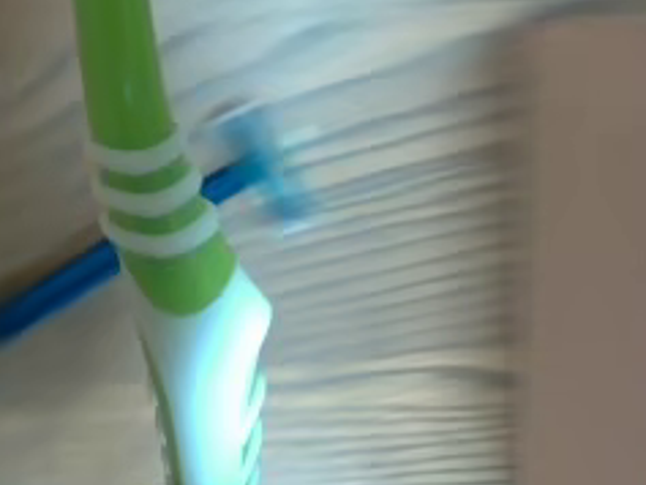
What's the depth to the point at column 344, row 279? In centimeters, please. 31.0 centimeters
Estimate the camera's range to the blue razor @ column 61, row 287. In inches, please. 11.2 inches
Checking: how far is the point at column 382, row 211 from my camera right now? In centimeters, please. 30.7 centimeters
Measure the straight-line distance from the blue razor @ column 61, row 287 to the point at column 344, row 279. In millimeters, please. 97 millimeters
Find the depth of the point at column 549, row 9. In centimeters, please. 30.2 centimeters
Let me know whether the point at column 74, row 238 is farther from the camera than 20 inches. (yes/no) no
